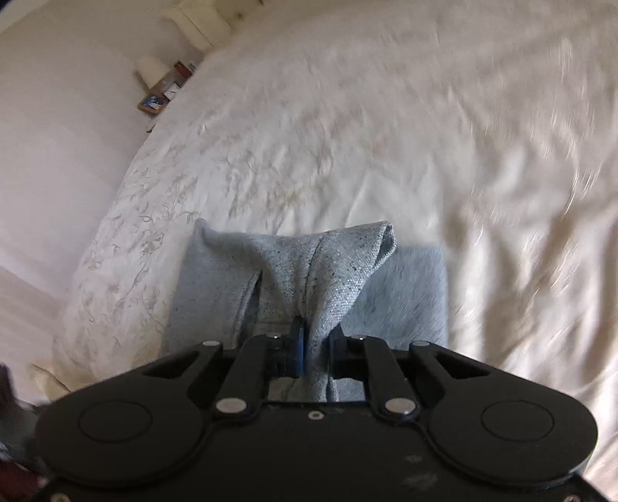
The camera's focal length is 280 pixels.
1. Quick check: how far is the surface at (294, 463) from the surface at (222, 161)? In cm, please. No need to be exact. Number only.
51
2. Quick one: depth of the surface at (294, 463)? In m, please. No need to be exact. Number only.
0.04
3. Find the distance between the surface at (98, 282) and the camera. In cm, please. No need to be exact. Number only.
57
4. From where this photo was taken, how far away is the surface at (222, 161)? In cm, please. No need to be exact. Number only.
48
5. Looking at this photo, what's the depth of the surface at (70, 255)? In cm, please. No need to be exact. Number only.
119
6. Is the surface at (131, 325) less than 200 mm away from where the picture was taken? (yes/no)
no
